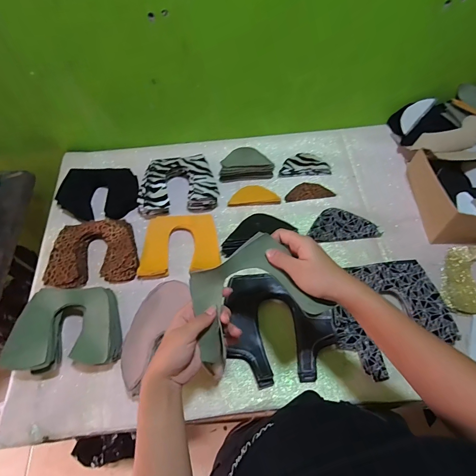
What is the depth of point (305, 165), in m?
0.725
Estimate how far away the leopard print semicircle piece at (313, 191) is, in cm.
70.8
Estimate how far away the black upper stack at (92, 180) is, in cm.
70.7
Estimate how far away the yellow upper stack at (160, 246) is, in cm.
64.7
